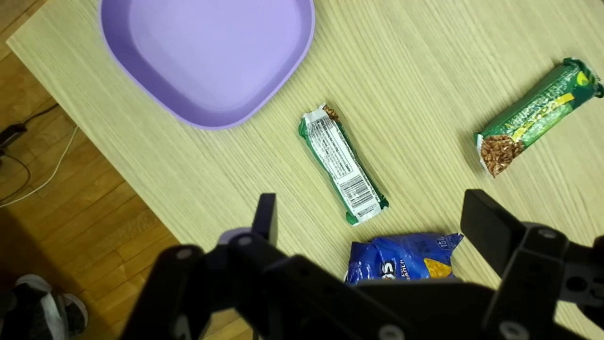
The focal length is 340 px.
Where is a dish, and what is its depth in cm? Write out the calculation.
Location: (222, 61)
Edges: (119, 65), (298, 65)
Size in pixels = 298 - 119 = 179 px
Actual size: about 17.6 cm
Distance from the camera = focal length * actual size / size in pixels = 340 * 17.6 / 179 = 33.4 cm
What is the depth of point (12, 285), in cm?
129.0
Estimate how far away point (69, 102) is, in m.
0.378
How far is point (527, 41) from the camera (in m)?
0.345
